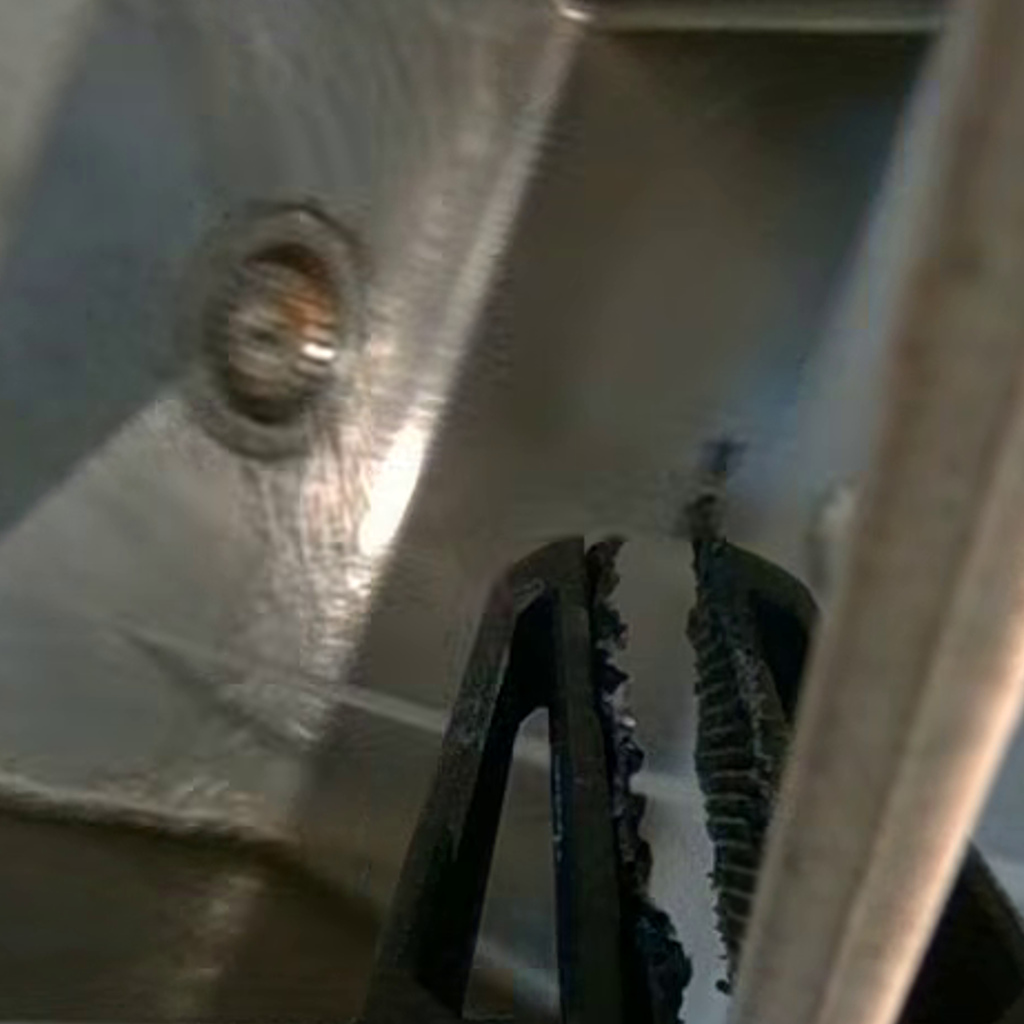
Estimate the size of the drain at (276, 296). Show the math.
Physical span ≈ 11.2 cm
Edges: (271, 454), (279, 208)
Apparent span = sqrt((279 - 271)^2 + (454 - 208)^2) = 246 px
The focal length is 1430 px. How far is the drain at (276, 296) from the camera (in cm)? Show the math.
Depth = focal length * physical span / apparent span = 1430 * 11.2 / 246 = 65.1 cm
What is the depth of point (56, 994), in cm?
41.0
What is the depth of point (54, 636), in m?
0.614
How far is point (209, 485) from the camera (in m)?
0.655
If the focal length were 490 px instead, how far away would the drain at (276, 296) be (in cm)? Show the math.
Depth = focal length * physical span / apparent span = 490 * 11.2 / 246 = 22.3 cm
